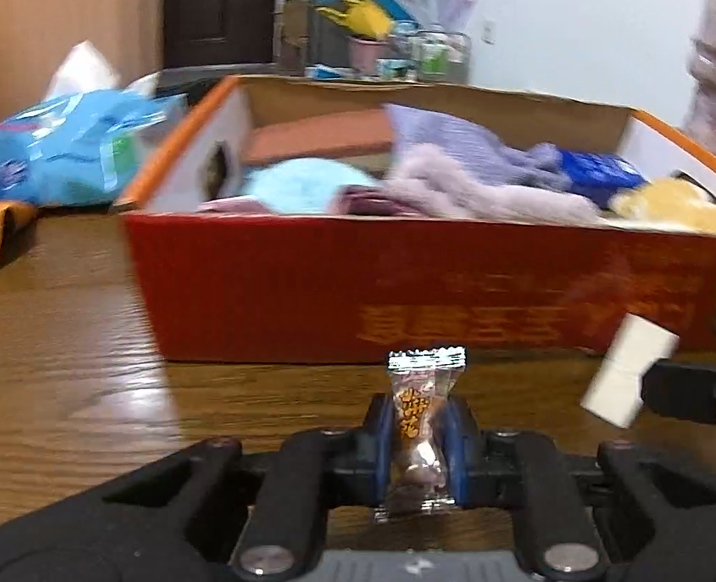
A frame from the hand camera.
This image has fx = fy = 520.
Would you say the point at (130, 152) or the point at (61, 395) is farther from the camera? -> point at (130, 152)
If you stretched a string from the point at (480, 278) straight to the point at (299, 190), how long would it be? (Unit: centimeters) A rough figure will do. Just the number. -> 12
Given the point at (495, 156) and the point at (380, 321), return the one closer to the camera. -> point at (380, 321)
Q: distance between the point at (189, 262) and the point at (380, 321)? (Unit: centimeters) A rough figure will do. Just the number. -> 8
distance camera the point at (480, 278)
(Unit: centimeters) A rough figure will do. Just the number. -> 19
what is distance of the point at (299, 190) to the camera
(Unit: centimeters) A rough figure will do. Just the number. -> 27
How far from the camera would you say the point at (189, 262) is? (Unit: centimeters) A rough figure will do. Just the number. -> 18
